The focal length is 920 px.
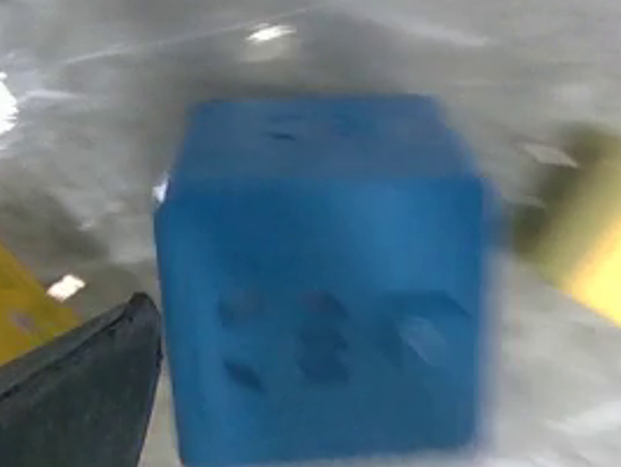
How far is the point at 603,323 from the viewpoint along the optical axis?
26.6 cm

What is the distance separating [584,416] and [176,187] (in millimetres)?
177

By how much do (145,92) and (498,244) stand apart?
0.102m

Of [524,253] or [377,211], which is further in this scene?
[524,253]

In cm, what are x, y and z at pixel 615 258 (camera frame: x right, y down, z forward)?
(7.8, 0.6, 22.6)

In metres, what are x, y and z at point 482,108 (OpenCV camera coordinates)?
(0.045, -0.033, 0.236)

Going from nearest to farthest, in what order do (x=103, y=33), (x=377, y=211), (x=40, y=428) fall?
(x=40, y=428) → (x=377, y=211) → (x=103, y=33)

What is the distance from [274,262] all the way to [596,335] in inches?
5.86

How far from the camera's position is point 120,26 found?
0.218 metres

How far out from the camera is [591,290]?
0.751ft

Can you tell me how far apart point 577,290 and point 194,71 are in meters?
0.110

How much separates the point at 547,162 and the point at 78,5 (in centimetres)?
12.5

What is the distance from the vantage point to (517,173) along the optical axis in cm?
24.4

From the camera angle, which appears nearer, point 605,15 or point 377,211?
point 377,211

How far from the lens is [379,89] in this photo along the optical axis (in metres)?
0.231

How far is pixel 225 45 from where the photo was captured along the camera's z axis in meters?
0.222

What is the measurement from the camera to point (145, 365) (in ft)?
0.493

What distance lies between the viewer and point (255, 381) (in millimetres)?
158

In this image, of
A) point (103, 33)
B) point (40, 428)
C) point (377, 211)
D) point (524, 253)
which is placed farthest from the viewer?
point (524, 253)

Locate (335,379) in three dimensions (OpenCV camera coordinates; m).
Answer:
(0.005, 0.025, 0.158)

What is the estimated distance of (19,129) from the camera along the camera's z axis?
0.224 metres

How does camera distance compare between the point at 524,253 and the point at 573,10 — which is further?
the point at 524,253

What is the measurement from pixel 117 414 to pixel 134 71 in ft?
0.350
